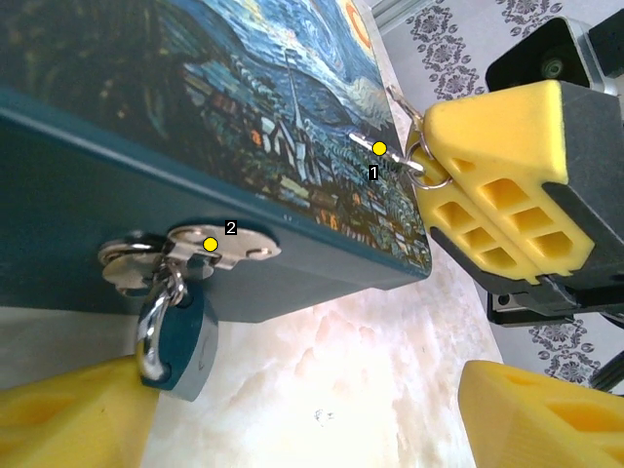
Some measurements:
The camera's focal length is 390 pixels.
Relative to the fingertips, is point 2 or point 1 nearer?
Point 2 is nearer.
